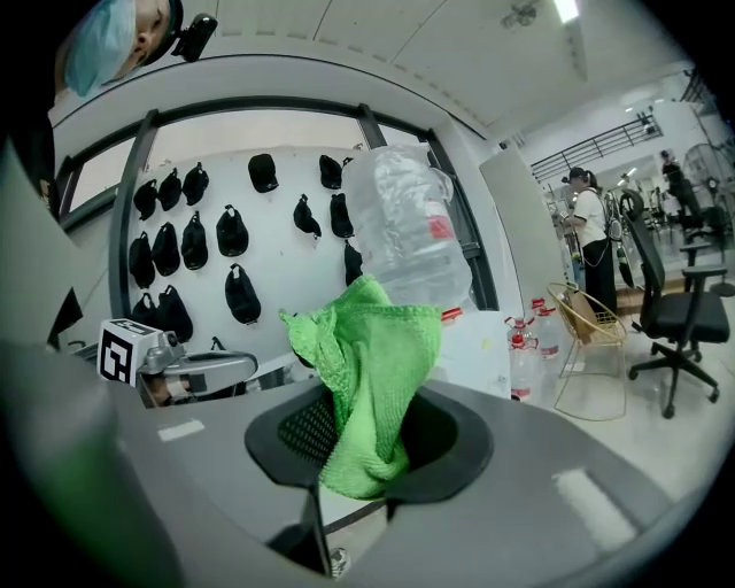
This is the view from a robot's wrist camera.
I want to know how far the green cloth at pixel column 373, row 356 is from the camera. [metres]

I'd say 0.070 m.

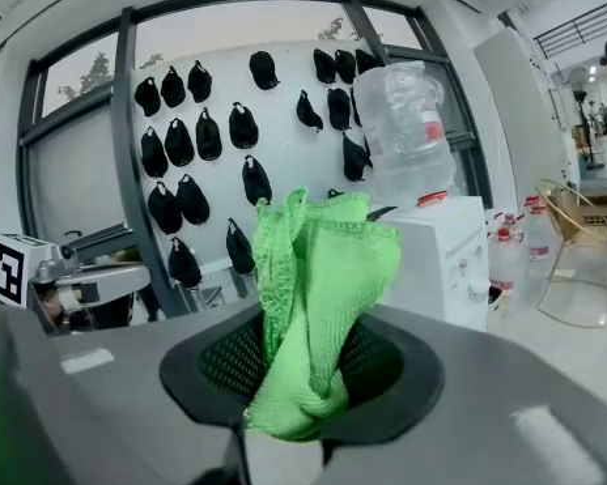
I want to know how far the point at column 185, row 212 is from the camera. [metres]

I'd say 0.915 m.

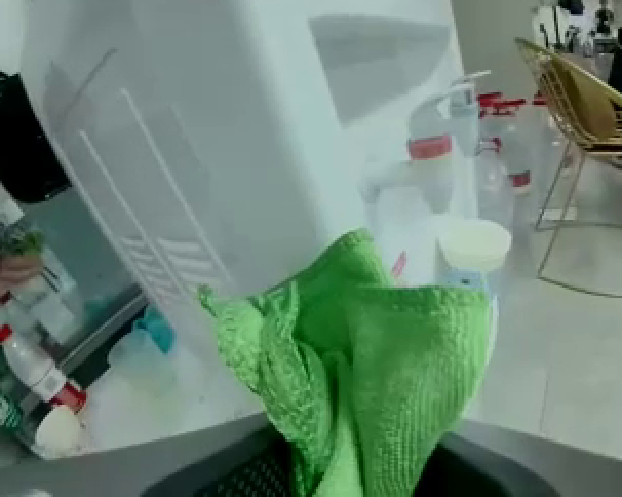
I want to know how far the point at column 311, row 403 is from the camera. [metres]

I'd say 0.070 m.

